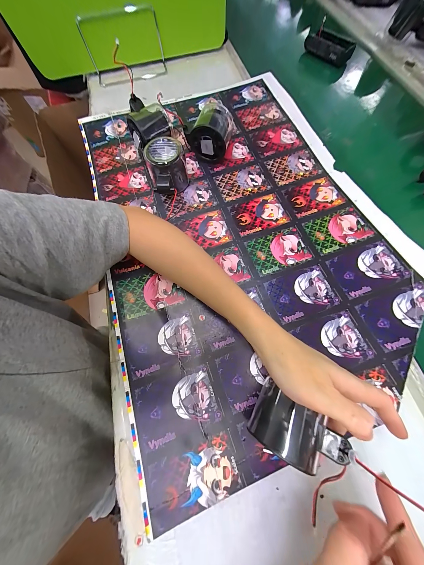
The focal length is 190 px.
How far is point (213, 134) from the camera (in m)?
0.28
